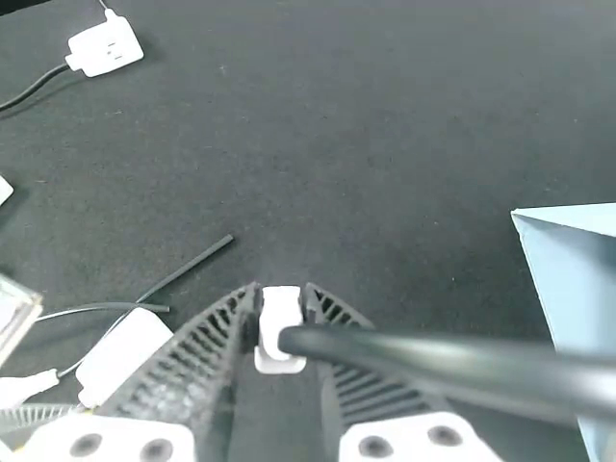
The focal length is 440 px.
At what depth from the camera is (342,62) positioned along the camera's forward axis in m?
0.33

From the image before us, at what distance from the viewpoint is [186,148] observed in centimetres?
30.8

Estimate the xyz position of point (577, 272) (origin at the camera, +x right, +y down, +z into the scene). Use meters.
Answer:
(0.158, 0.027, 0.253)

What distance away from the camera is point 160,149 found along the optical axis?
12.20 inches

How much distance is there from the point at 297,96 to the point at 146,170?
12.0 cm

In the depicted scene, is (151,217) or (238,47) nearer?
(151,217)

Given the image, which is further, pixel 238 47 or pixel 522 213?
pixel 238 47

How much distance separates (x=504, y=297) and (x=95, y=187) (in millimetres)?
269

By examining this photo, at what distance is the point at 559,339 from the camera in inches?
9.42

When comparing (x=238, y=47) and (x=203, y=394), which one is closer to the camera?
(x=203, y=394)

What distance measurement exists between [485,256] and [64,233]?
26.4 centimetres

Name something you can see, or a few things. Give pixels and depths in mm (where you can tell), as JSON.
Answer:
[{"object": "light blue box", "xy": [569, 288], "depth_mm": 250}, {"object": "white plug", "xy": [277, 338]}]

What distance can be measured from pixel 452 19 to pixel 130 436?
1.195ft

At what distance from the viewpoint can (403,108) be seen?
1.018ft

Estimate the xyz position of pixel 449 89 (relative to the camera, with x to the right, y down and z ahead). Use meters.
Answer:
(0.105, -0.098, 0.314)

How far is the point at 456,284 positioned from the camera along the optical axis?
0.25m

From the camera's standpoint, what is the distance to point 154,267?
0.27 meters

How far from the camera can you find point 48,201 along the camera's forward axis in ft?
0.97
